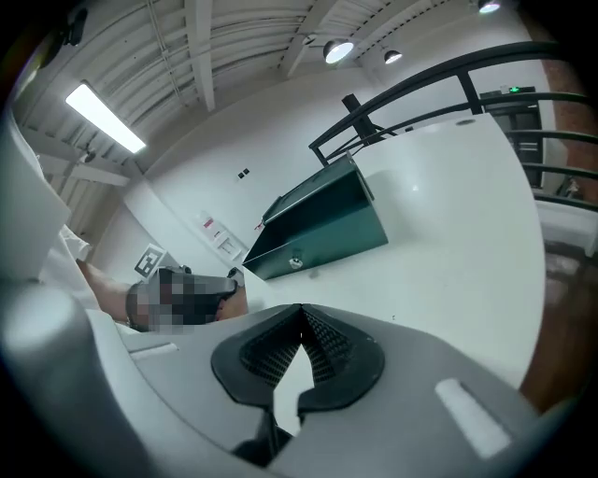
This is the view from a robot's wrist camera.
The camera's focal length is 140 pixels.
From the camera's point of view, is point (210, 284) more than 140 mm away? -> Yes
